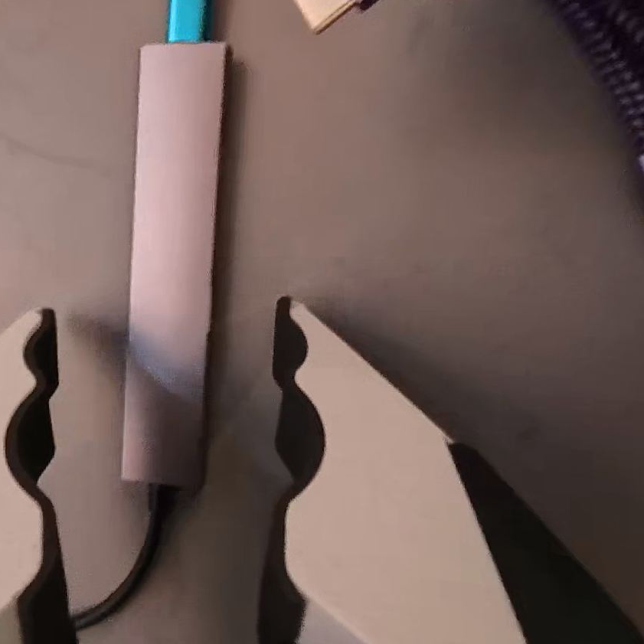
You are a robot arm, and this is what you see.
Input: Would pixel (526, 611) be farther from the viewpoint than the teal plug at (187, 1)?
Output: No
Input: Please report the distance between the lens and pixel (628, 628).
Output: 7.4 cm
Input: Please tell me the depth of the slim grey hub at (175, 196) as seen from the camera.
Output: 15.0 cm
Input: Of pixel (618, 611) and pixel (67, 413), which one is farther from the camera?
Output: Pixel (67, 413)
